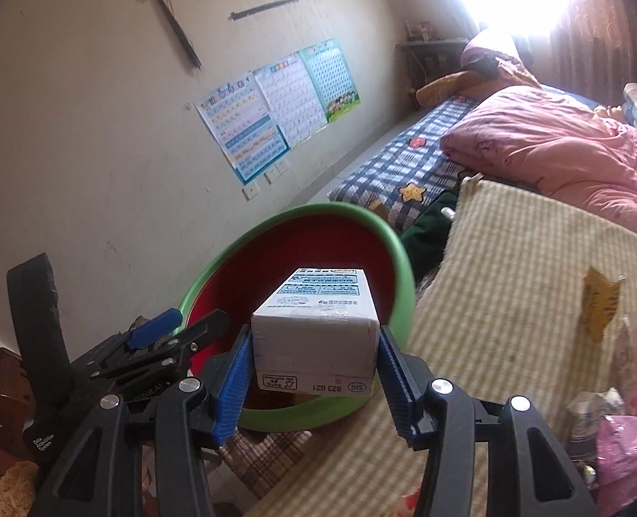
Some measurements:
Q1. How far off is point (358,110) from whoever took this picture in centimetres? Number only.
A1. 198.5

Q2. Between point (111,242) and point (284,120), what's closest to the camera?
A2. point (111,242)

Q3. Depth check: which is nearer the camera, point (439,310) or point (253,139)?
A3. point (439,310)

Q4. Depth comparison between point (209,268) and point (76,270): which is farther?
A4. point (76,270)

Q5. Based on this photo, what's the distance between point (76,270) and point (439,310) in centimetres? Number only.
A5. 157.1

